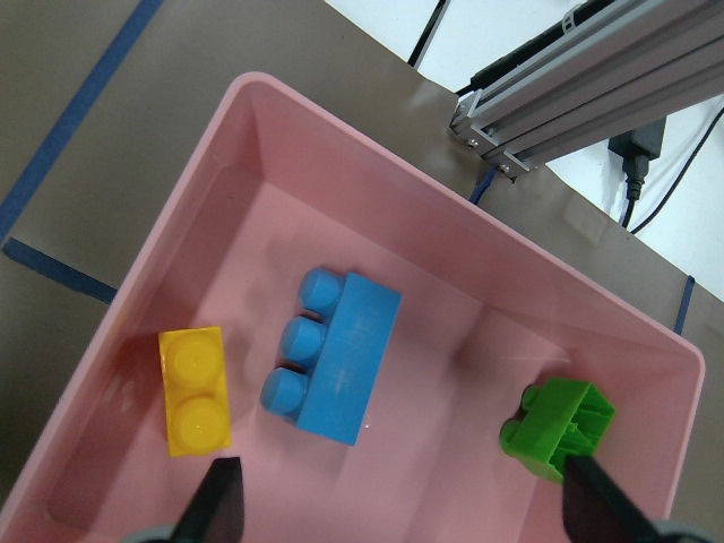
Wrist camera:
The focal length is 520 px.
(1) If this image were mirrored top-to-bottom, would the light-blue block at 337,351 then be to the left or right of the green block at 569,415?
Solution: left
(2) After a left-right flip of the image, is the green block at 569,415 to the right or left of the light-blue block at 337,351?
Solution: left
